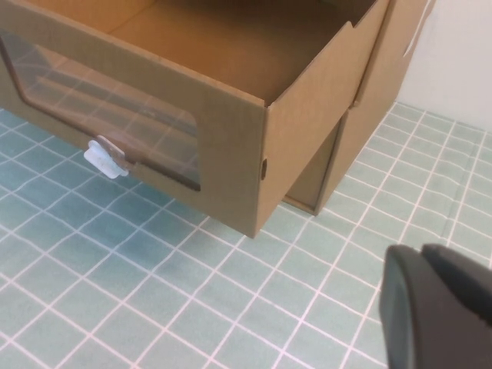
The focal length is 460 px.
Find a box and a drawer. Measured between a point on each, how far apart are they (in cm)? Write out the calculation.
Box: at (325, 171), depth ≈ 49.5 cm
Drawer: at (212, 98), depth ≈ 25.5 cm
Offset across the image ≈ 11.1 cm
Depth offset = 49.5 - 25.5 = 24.0 cm
Distance = sqrt(offset across the image^2 + depth offset^2) = sqrt(11.1^2 + 24.0^2) = 26.4 cm
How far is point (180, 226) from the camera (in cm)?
50.3
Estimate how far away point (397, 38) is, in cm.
47.1
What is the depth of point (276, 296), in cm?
44.8
